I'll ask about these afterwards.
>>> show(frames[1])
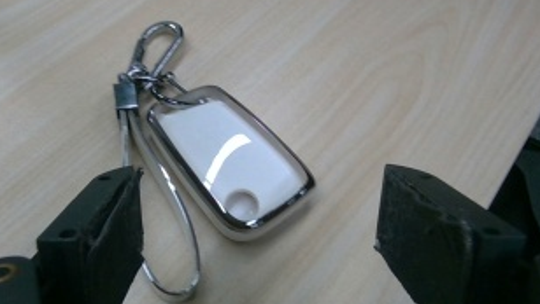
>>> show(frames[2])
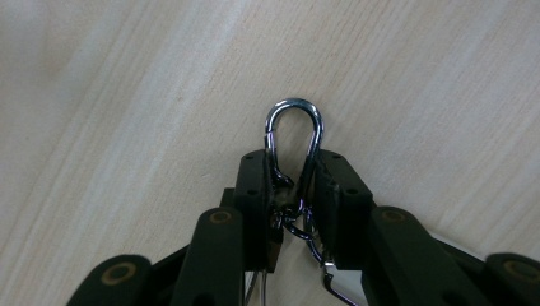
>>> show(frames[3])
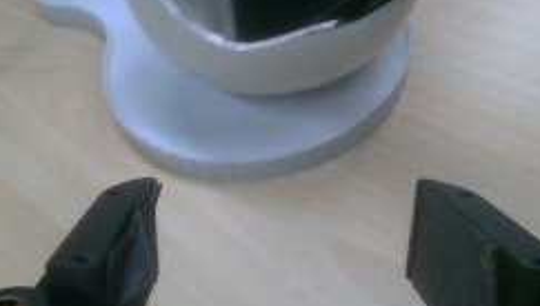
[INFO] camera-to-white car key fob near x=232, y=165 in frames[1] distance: 0.148m
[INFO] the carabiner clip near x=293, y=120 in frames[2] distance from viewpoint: 0.109m
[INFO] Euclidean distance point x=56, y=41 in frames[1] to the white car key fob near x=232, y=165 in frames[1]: 0.116m
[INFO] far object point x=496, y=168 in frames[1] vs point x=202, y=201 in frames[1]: point x=496, y=168 in frames[1]
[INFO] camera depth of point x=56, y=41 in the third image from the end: 0.182m
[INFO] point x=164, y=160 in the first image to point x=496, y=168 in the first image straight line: 0.148m
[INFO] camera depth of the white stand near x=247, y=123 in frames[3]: 0.239m
